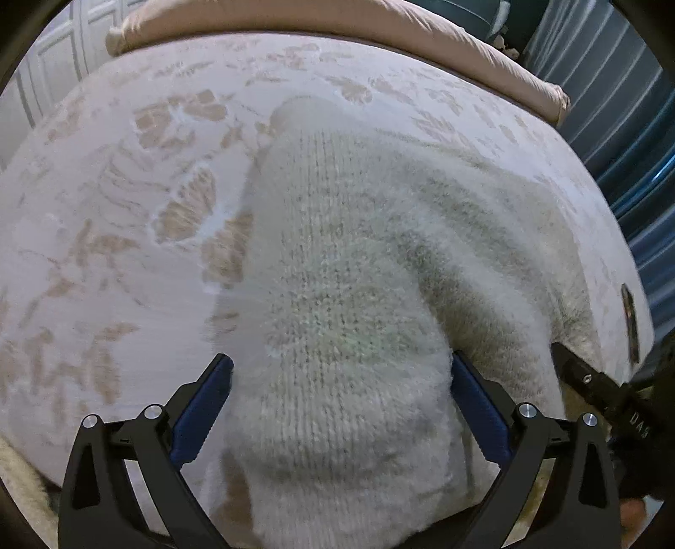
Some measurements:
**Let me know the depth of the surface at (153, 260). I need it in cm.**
~13.9 centimeters.

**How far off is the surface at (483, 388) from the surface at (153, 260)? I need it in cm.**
~19.1 centimeters.

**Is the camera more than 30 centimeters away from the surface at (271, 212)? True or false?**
False.

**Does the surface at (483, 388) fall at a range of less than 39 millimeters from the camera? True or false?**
False.

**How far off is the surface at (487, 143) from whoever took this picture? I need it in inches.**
~12.5 inches.

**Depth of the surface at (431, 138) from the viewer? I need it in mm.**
~268 millimeters.

